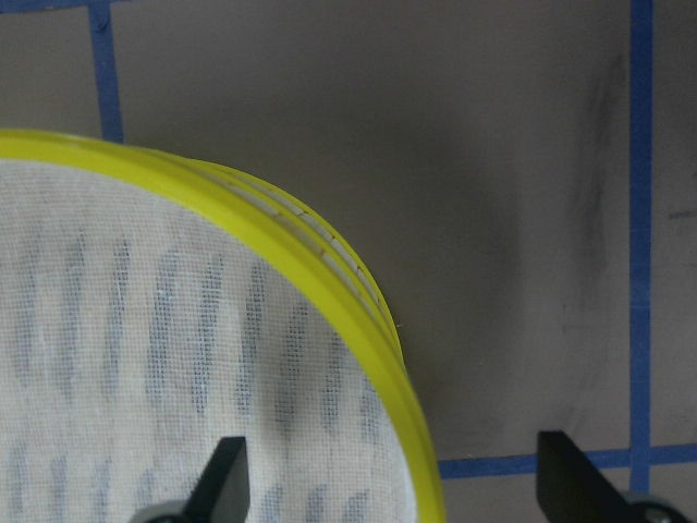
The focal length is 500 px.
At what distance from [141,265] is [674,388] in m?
0.25

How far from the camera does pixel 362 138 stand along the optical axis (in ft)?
0.75

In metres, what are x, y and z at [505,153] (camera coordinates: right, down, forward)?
(0.069, -0.048, 0.230)

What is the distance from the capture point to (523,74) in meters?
0.23

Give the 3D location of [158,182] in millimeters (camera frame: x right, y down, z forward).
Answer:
(-49, -19, 127)

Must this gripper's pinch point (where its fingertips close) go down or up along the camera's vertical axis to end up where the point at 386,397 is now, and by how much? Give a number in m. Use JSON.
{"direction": "up", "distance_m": 0.023}

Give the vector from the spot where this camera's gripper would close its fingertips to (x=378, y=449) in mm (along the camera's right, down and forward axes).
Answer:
(-3, 4, 8)

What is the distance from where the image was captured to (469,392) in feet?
0.80

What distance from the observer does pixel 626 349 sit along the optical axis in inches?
9.50

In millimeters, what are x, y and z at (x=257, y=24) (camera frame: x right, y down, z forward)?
(-43, -104, 223)

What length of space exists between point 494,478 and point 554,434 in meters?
0.13

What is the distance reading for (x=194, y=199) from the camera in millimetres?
128

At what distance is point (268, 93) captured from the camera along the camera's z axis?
0.23 meters

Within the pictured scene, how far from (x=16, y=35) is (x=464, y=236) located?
22.2cm

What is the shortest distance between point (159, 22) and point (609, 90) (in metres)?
0.20

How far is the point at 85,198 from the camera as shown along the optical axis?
17.2cm

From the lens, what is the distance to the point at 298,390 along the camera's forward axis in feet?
0.57

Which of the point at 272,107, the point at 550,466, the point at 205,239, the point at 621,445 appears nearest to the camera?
the point at 550,466

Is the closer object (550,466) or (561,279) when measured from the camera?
(550,466)

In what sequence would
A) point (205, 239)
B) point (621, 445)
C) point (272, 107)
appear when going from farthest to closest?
point (621, 445) > point (272, 107) > point (205, 239)

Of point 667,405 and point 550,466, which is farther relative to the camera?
point 667,405

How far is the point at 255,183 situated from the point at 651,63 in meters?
0.19

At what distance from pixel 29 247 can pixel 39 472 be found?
0.08 meters

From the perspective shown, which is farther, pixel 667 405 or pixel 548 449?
pixel 667 405

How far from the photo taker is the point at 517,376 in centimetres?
24.3

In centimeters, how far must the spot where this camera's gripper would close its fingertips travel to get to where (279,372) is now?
4.5

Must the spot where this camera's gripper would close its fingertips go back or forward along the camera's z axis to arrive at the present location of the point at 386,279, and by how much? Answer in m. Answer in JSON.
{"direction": "forward", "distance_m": 0.078}
